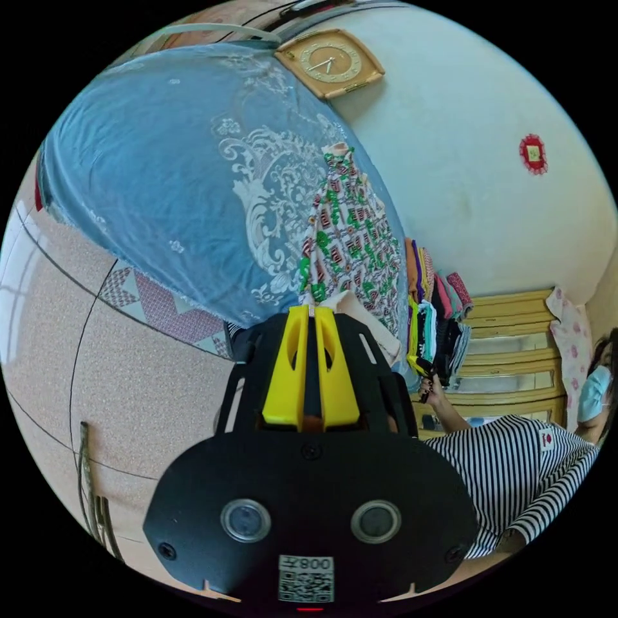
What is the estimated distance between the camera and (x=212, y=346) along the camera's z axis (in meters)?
0.870

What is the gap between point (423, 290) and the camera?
125.4cm

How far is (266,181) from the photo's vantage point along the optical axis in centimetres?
32.1

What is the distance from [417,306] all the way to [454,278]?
0.935 meters

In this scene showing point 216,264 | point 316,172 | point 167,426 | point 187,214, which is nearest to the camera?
point 187,214

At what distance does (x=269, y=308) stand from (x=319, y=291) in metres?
0.119

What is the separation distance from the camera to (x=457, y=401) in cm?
161.8

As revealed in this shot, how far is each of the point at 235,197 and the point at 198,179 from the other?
0.246ft

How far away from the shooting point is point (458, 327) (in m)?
1.435

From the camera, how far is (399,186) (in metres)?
1.124

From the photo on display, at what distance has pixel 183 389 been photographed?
28.63 inches

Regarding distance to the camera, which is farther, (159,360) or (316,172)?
(159,360)

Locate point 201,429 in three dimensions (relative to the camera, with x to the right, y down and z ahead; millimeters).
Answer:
(-604, 636, 758)

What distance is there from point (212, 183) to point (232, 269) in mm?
157

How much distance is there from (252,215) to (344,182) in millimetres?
484

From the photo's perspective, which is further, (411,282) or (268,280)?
(411,282)

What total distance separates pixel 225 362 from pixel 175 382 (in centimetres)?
30.0

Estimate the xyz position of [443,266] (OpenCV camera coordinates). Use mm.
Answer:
(1518, -544, 1714)

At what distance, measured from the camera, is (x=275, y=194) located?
1.119 feet

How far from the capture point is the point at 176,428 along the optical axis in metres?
0.654

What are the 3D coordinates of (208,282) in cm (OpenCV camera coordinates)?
(-20.3, -6.2, 32.1)

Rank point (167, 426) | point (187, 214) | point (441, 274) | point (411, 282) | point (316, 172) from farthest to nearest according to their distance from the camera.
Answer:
point (441, 274)
point (411, 282)
point (167, 426)
point (316, 172)
point (187, 214)

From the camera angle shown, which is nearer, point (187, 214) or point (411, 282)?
point (187, 214)
